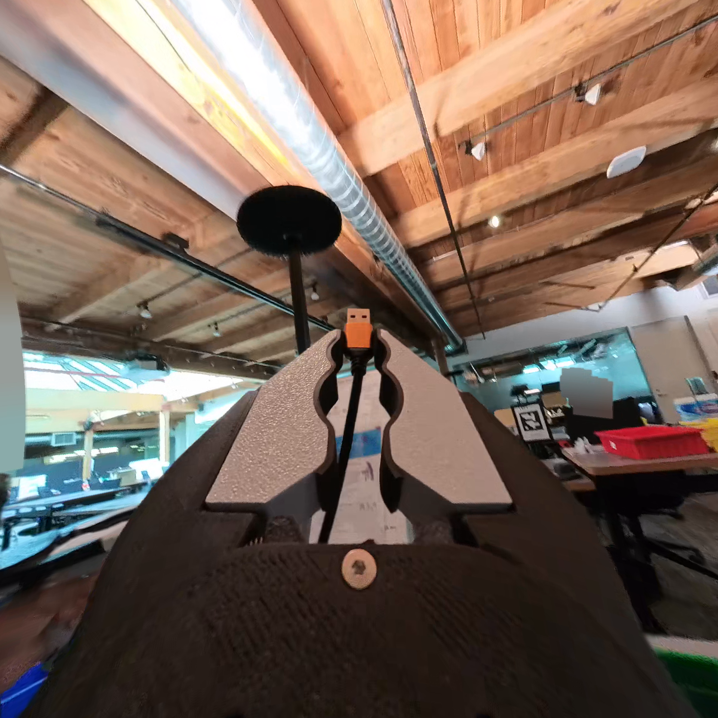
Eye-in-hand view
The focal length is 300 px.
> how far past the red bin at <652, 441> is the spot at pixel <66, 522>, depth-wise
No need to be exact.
6 ft
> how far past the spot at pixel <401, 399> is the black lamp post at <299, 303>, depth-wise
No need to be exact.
3 ft
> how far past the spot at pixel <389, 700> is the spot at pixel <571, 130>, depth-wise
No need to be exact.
9 ft
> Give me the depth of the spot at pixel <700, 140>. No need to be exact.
10 ft
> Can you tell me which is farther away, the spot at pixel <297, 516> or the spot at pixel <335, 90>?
The spot at pixel <335, 90>
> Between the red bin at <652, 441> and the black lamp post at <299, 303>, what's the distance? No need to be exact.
5 ft
